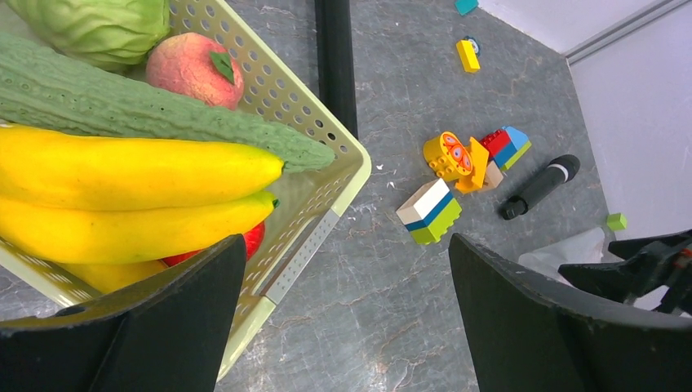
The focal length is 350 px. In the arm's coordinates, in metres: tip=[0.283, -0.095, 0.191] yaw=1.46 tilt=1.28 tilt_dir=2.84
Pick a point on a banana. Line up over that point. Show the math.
Banana: pixel (92, 173)
Spot straight below the gripper: (235, 281)
Error right in the picture ≈ -0.099 m
Error up in the picture ≈ 0.032 m
Picture right, in the arm's axes = (cos(yaw), sin(yaw)) = (cos(1.46), sin(1.46)) = (0.111, 0.994)
Picture up, in the arm's axes = (-sin(yaw), cos(yaw)) = (-0.994, 0.111)
Move = error right · picture right + error up · picture up = -0.099 · (0.111, 0.994) + 0.032 · (-0.994, 0.111) = (-0.043, -0.095) m
Target = tip + move = (0.283, -0.095) + (-0.043, -0.095) = (0.240, -0.190) m
Length of the move = √((-0.043)² + (-0.095)²) = 0.104 m
Lined up before moving (within 0.02 m)? 0.104 ≥ 0.02, so no
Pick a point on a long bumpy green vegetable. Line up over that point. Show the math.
Long bumpy green vegetable: pixel (65, 97)
Spot straight below the gripper: (235, 281)
Error right in the picture ≈ -0.121 m
Error up in the picture ≈ 0.079 m
Picture right, in the arm's axes = (cos(yaw), sin(yaw)) = (cos(1.46), sin(1.46)) = (0.111, 0.994)
Picture up, in the arm's axes = (-sin(yaw), cos(yaw)) = (-0.994, 0.111)
Move = error right · picture right + error up · picture up = -0.121 · (0.111, 0.994) + 0.079 · (-0.994, 0.111) = (-0.092, -0.112) m
Target = tip + move = (0.283, -0.095) + (-0.092, -0.112) = (0.191, -0.207) m
Length of the move = √((-0.092)² + (-0.112)²) = 0.145 m
Lined up before moving (within 0.02 m)? 0.145 ≥ 0.02, so no
